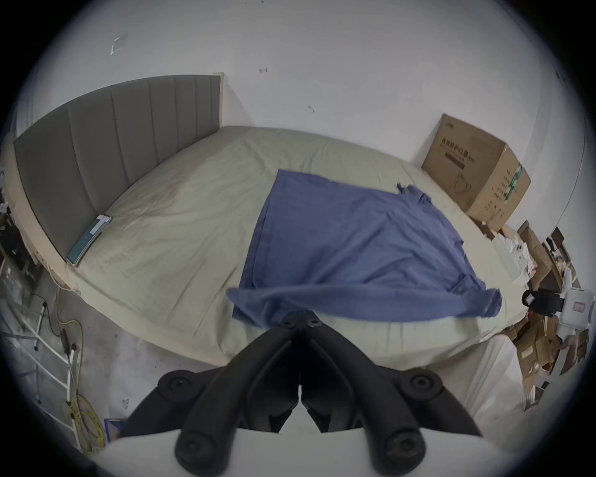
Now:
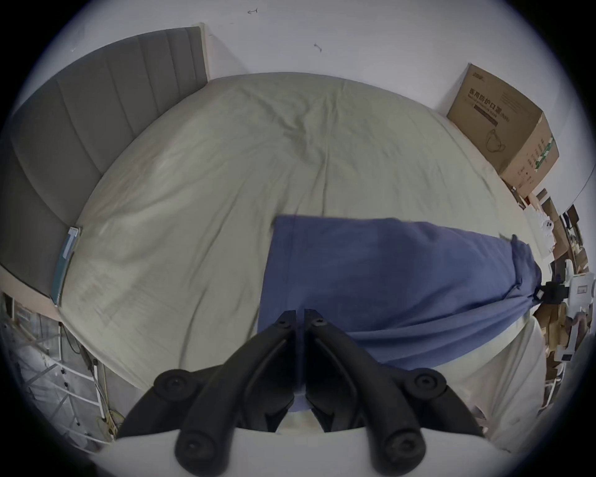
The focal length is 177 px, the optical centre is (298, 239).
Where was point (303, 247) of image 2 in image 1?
[262, 246]
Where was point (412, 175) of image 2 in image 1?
[353, 214]
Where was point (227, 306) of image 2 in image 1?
[215, 270]
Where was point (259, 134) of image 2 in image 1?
[251, 182]
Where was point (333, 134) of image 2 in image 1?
[301, 186]
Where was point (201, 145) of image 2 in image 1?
[212, 184]
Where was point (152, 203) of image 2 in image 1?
[175, 213]
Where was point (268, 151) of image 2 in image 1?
[254, 194]
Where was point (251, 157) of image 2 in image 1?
[243, 197]
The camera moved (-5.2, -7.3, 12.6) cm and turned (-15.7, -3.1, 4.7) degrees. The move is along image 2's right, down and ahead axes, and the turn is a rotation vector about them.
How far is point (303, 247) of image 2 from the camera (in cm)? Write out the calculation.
Match in image 1: (262, 246)
Lens distortion: small
Without the rotation = (262, 246) rotated by (15.7, 3.1, -4.7) degrees = (270, 200)
Parallax in y = 200 - 247 = -47 px
Pixels from centre = 200 - 239 = -39 px
Depth = (focal length * move down - pixels from centre * move ahead) / parallax = (177 * (-7.3) - (-39) * 12.6) / (-47) = (-1292.1 - (-491.4)) / (-47) = -800.7 / (-47) = 17.0 cm
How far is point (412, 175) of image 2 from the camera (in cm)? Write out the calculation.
Match in image 1: (353, 214)
Lens distortion: too large to triangulate
Estimated depth: about 26.1 cm
